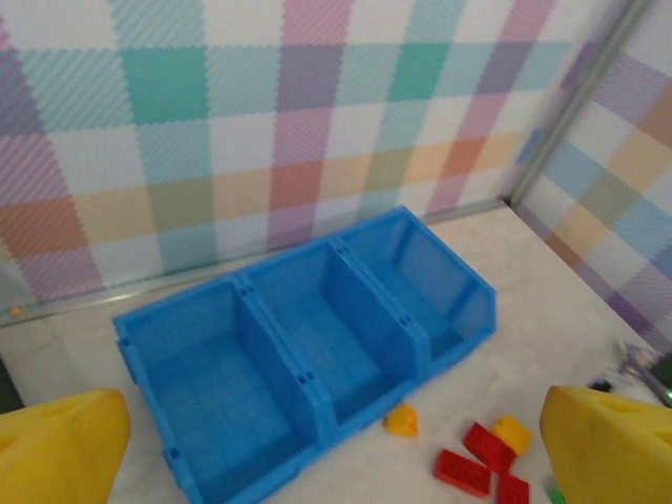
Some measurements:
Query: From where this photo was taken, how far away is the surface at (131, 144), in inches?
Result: 19.4 in
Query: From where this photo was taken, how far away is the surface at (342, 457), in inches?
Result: 20.0 in
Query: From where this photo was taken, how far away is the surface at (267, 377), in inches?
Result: 21.0 in
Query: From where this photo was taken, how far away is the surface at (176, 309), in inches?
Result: 19.6 in
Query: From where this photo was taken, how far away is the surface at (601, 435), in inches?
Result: 2.9 in
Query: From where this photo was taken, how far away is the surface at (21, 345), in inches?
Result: 21.1 in
